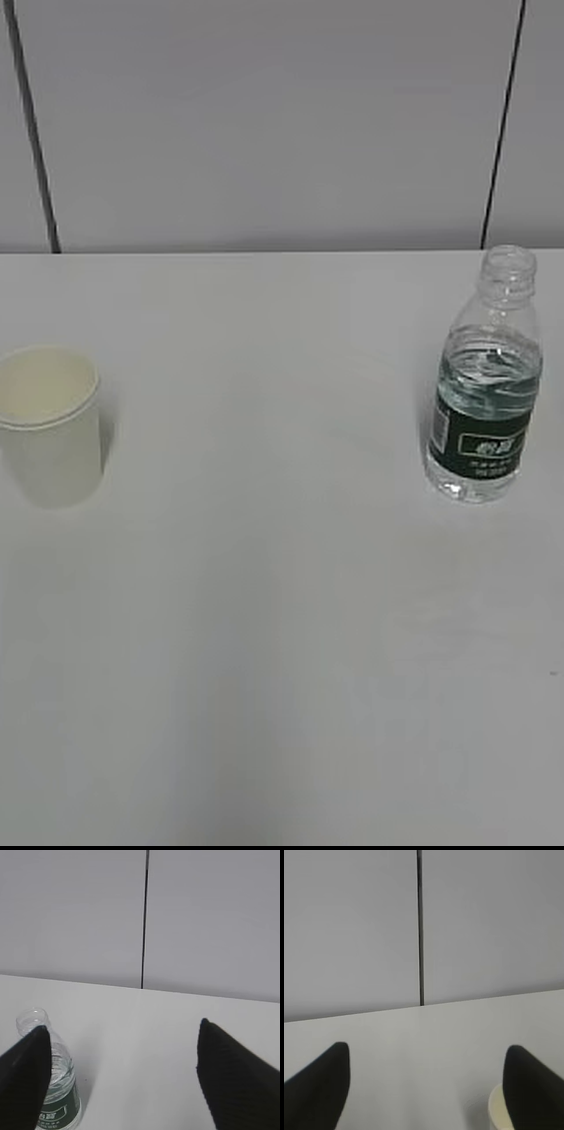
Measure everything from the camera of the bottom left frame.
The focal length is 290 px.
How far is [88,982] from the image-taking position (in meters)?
0.643

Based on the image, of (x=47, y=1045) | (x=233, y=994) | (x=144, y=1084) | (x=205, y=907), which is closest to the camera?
(x=47, y=1045)

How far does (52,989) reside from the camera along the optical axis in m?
0.592

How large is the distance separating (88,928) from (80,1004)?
0.497ft

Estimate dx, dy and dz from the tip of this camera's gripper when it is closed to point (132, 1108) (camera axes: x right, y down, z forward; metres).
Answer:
(-0.003, 0.137, 0.268)

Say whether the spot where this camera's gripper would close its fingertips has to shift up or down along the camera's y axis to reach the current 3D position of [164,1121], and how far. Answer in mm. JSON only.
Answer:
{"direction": "down", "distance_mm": 148}

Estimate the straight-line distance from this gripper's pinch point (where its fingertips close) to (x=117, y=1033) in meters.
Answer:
0.383

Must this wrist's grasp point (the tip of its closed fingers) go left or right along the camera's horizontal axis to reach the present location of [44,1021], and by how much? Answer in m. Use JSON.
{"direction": "left", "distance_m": 0.085}

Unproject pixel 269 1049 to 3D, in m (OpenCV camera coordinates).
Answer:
(0.211, 0.096, 0.486)

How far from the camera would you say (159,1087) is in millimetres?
418

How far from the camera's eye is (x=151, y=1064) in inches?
17.71

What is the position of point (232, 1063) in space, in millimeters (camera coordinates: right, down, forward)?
(28, 22, 91)

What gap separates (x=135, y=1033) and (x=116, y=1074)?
8.9cm

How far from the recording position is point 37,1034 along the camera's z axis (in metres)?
0.105

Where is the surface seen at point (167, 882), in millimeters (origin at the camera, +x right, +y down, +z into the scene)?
(47, -182, 482)

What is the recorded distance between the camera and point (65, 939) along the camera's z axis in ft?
1.913

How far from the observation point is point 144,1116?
38.3cm

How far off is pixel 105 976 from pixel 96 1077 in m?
0.254

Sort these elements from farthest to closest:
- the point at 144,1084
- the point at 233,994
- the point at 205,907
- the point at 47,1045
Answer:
1. the point at 233,994
2. the point at 205,907
3. the point at 144,1084
4. the point at 47,1045

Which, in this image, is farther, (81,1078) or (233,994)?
(233,994)

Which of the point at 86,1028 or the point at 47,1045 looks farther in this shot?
the point at 86,1028

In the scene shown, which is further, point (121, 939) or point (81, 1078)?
point (121, 939)

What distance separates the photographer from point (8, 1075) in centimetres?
8.0

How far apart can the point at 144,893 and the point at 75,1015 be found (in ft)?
0.837

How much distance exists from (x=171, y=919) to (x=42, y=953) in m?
0.289

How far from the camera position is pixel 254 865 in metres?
0.450

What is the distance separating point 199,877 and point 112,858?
0.481 feet
